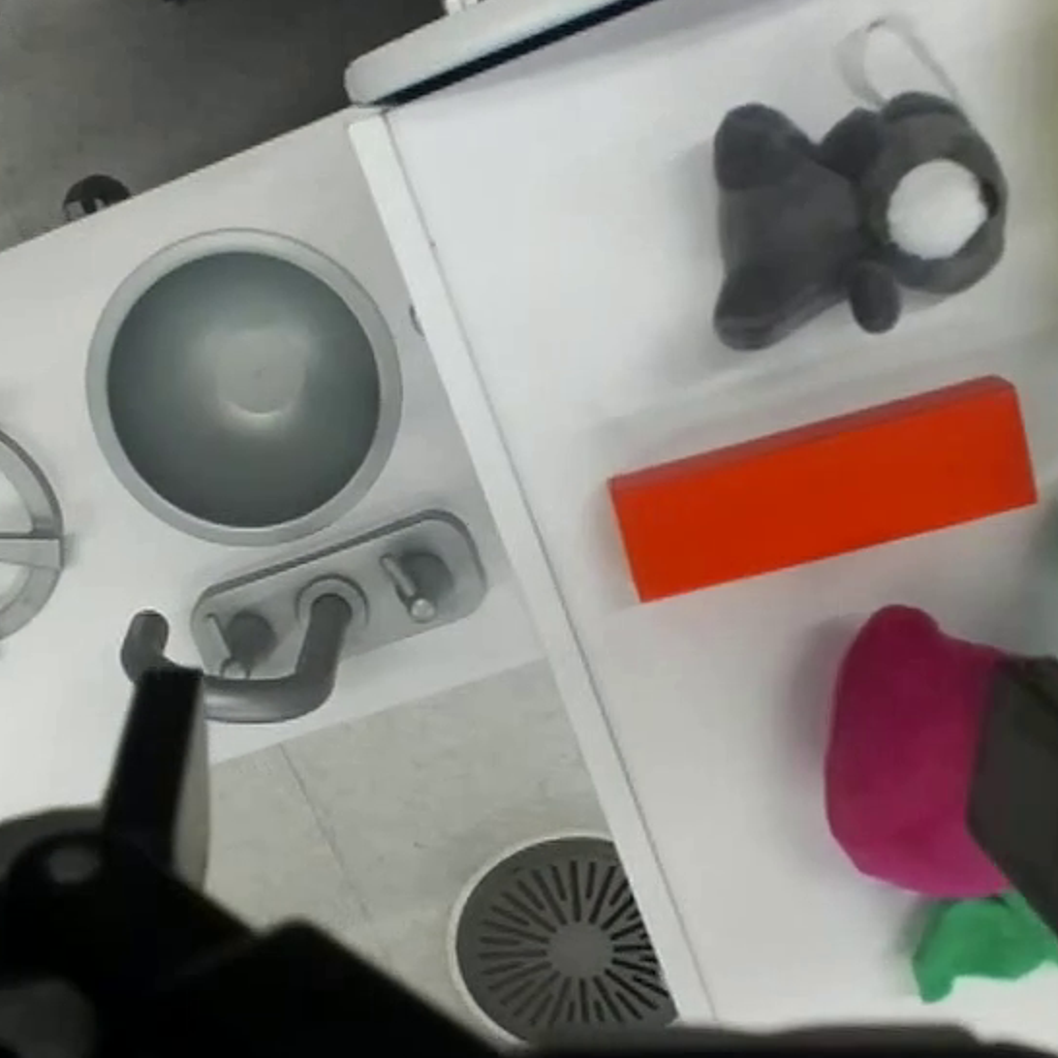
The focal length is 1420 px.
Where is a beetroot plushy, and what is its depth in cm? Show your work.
Position in the image: (905, 756)
Edges: (914, 609), (916, 894)
Span in pixels = sqrt((916 - 914)^2 + (894 - 609)^2) = 285 px
Actual span: about 6.9 cm
Depth = focal length * actual span / span in pixels = 1420 * 6.9 / 285 = 34.4 cm
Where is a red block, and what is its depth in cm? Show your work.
Position in the image: (826, 491)
Edges: (623, 544), (1025, 436)
Span in pixels = sqrt((1025 - 623)^2 + (544 - 436)^2) = 416 px
Actual span: about 9.1 cm
Depth = focal length * actual span / span in pixels = 1420 * 9.1 / 416 = 31.1 cm
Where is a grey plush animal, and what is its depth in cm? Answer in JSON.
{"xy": [789, 231], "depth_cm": 29.5}
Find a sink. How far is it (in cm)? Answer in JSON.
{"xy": [245, 386], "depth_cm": 76.3}
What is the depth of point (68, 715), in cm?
79.5
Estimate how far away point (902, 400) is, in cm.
33.0
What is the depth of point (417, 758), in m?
1.262
